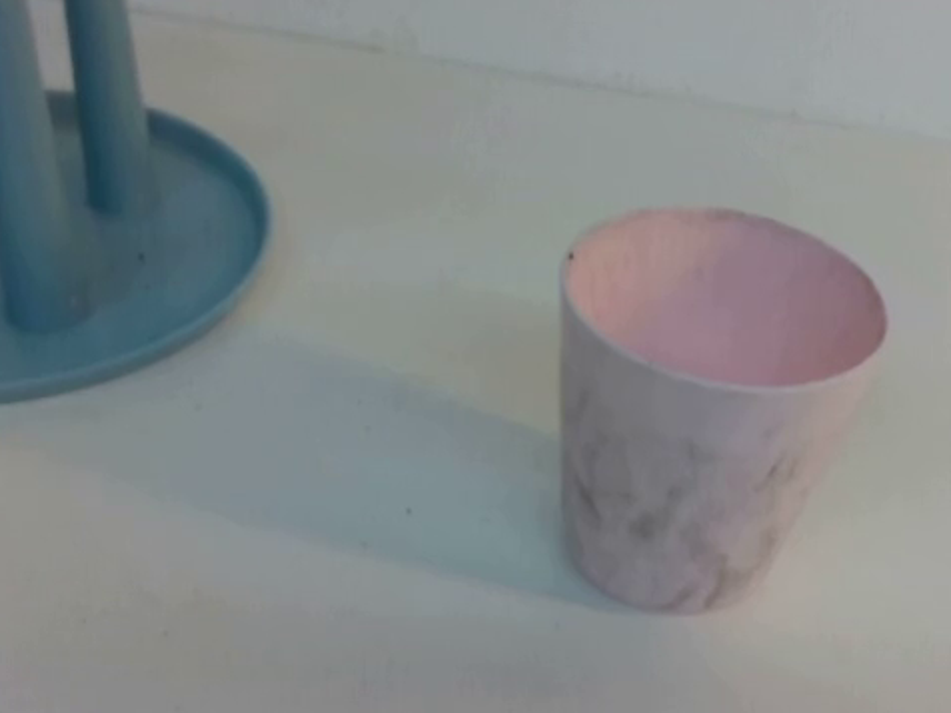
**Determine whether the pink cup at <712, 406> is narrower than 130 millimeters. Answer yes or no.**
Yes.

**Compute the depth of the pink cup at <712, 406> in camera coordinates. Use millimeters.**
Approximately 253 millimeters.

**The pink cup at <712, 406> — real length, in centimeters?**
Approximately 10.0 centimeters.

